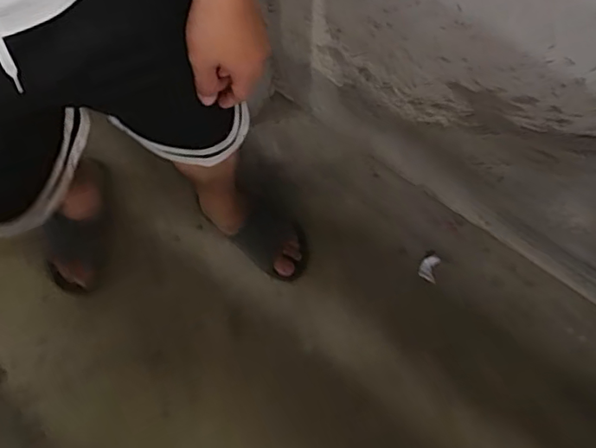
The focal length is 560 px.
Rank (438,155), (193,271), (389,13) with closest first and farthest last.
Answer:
1. (389,13)
2. (438,155)
3. (193,271)

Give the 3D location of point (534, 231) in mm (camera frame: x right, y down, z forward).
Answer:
(455, 14, 1078)

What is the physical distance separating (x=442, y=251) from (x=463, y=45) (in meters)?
0.536

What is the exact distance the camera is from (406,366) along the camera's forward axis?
1108 mm

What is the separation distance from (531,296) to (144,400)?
2.636ft

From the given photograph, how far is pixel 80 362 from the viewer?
1.096m

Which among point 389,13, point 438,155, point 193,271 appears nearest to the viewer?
point 389,13

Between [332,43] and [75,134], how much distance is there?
1.404 ft

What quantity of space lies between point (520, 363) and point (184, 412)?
67.0 centimetres

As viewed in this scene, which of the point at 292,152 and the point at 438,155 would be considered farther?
the point at 292,152

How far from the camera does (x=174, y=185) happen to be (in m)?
1.169

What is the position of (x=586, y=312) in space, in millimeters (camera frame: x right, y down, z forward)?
(601, 185, 1170)

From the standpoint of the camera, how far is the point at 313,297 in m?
1.134

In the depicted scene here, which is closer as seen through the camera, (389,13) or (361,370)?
(389,13)

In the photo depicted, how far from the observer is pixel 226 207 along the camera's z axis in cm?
106.3

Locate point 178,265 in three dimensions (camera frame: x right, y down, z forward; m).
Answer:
(-0.242, 0.083, 1.148)

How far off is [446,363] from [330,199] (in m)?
0.403

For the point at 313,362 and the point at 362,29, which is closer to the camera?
the point at 362,29

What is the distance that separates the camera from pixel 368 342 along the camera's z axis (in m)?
1.116

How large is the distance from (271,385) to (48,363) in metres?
0.428

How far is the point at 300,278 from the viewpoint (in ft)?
3.743

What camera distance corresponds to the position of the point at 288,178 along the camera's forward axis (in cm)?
118.7

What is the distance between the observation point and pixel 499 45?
681 mm
